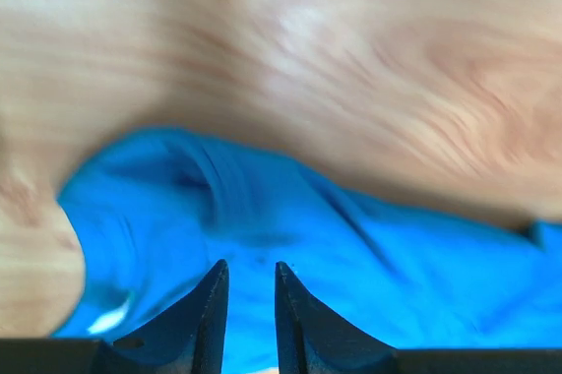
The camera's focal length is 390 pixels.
1. What's the approach distance from the fingertips to the blue cloth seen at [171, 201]?
0.022 m.
2. Looking at the image, is the blue cloth situated on the gripper's left or right?
A: right
B: left
B
